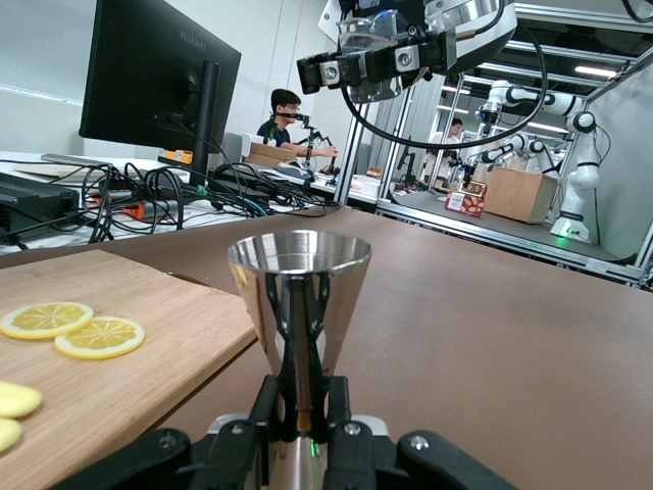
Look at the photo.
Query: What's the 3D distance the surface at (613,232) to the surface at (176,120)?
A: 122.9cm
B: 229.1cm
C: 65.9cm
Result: B: 229.1cm
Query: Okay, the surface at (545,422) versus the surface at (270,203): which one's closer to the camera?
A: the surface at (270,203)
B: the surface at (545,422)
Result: B: the surface at (545,422)
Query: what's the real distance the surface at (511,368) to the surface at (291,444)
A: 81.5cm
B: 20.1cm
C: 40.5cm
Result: C: 40.5cm
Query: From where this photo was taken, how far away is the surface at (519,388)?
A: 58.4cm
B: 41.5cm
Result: B: 41.5cm
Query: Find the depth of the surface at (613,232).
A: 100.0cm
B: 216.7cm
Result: B: 216.7cm
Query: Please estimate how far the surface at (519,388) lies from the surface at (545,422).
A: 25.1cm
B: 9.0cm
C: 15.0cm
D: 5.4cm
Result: D: 5.4cm
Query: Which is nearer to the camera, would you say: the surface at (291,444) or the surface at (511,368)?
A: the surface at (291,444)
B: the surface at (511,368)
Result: A: the surface at (291,444)
